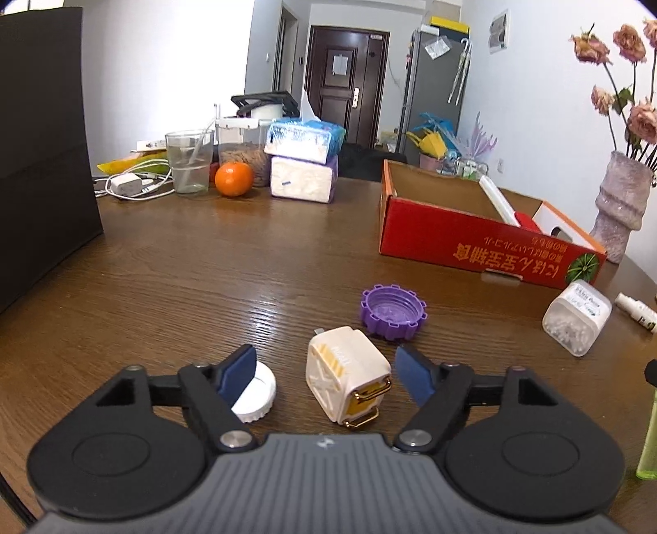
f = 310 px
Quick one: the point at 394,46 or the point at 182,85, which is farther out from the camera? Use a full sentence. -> Seen from the camera, of the point at 182,85 and the point at 394,46 the further one is the point at 394,46.
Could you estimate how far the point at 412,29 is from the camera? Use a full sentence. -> From the viewpoint of this photo, the point at 412,29 is 3.32 metres away.
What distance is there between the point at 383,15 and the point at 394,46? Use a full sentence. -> Going straight from the point at 383,15 to the point at 394,46 covers 0.54 metres.
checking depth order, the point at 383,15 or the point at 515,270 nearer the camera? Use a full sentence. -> Measured from the camera, the closer of the point at 383,15 and the point at 515,270 is the point at 515,270.
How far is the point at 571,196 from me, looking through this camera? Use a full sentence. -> Seen from the camera, the point at 571,196 lies at a depth of 0.94 metres.
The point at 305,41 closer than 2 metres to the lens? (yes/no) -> No.
